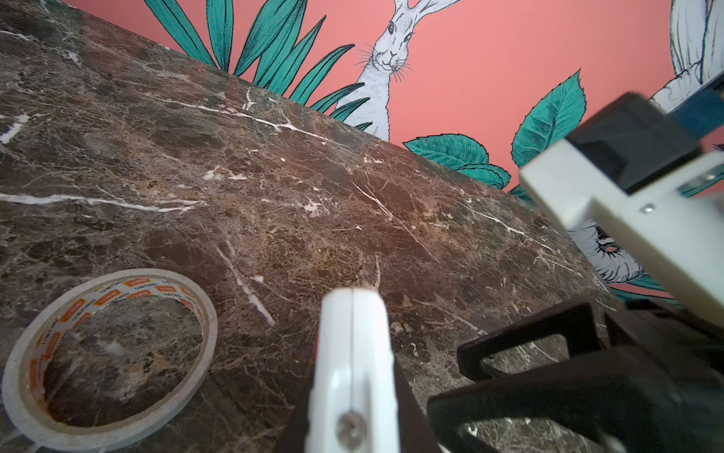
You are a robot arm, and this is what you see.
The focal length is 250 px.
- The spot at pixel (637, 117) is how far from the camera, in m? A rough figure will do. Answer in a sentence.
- The z-distance from the camera to the spot at pixel (637, 117) is 0.09 m.
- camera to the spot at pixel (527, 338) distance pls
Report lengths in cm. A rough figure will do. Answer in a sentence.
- The distance from the camera to the spot at pixel (527, 338) is 14 cm.
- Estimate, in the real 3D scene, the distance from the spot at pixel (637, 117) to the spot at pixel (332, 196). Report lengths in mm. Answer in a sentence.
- The distance separating the spot at pixel (637, 117) and the spot at pixel (332, 196) is roughly 287 mm.
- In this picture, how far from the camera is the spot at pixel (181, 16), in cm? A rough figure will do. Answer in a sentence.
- Seen from the camera, the spot at pixel (181, 16) lies at a depth of 40 cm.
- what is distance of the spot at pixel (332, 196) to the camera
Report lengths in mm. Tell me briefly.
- The depth of the spot at pixel (332, 196) is 346 mm.
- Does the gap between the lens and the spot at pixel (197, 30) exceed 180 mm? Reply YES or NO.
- YES
